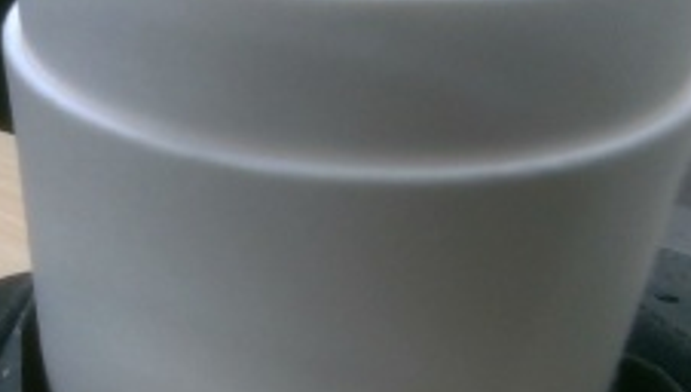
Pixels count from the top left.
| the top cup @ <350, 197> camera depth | 0.047 m. |
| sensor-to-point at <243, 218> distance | 0.048 m. |
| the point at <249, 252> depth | 0.049 m. |
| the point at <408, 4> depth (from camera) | 0.042 m. |
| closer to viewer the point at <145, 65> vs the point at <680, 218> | The point at <145, 65>. |
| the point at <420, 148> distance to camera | 0.047 m. |
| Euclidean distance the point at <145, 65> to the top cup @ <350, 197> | 0.017 m. |
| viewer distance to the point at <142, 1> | 0.044 m. |
